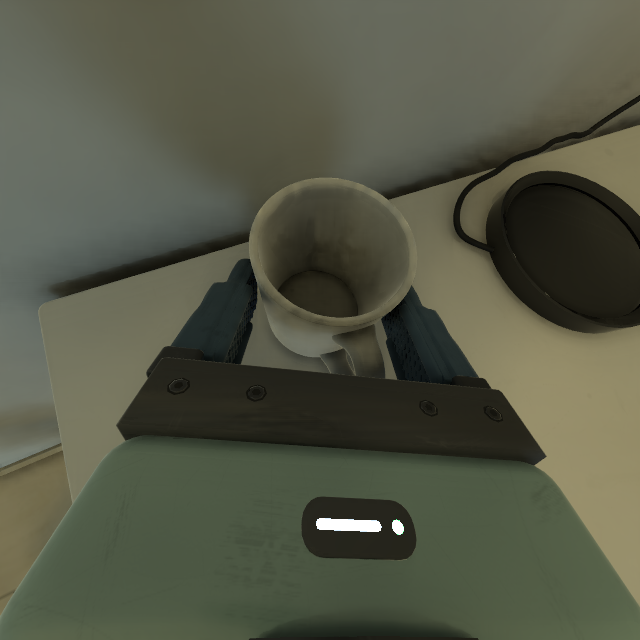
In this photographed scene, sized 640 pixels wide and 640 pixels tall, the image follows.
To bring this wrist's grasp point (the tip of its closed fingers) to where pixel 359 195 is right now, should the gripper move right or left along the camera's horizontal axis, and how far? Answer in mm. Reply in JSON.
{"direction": "right", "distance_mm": 19}

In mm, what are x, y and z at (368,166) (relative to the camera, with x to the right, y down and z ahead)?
(45, -141, 234)

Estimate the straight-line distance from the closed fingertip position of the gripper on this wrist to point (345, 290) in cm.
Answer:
6.1

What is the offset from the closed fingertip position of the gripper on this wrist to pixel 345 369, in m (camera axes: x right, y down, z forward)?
(0.015, 0.050, 0.015)

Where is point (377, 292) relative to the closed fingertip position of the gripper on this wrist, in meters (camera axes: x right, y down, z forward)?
(0.035, 0.000, 0.010)

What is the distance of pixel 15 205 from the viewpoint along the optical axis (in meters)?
0.143

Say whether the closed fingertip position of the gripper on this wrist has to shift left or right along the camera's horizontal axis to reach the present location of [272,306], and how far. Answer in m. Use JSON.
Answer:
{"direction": "left", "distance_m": 0.024}

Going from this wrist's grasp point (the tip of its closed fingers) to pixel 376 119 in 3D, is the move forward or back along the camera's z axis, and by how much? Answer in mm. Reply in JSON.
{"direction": "forward", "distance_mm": 39}

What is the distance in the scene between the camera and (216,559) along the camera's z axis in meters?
0.037

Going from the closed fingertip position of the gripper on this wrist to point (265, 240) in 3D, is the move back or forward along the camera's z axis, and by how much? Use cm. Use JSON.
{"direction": "back", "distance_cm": 2.1}

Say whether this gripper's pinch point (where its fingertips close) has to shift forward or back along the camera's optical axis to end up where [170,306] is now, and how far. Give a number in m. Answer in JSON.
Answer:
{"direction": "forward", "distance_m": 0.054}

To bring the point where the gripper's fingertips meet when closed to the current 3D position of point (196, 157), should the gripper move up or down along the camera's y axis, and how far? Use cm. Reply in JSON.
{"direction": "up", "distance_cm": 8.5}

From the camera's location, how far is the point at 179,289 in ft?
0.693

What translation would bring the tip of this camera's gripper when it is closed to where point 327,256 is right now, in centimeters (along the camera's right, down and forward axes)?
(0.4, -3.0, 3.9)

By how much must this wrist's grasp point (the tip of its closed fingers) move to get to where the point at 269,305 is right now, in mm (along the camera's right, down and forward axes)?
(-27, 11, -29)

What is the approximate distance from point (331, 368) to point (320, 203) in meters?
0.103

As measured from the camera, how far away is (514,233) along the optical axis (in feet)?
0.833

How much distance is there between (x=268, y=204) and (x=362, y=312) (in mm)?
103

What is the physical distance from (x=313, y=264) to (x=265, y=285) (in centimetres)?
10.1

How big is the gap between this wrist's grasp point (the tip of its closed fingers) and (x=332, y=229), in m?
0.042
